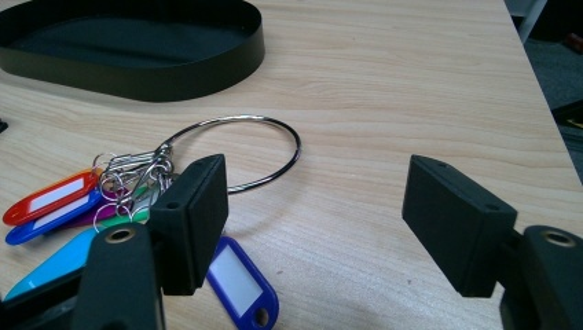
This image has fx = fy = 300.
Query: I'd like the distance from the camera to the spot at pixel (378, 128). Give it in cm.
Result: 20.5 centimeters.
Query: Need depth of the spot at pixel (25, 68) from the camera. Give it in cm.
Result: 26.5 centimeters.
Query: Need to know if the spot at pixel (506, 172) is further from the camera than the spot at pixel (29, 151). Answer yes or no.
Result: No.
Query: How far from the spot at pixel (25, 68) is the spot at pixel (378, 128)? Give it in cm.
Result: 30.9 centimeters.
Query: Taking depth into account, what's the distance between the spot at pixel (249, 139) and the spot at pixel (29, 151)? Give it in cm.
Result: 15.2 centimeters.
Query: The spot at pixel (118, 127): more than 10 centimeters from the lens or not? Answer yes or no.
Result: Yes.
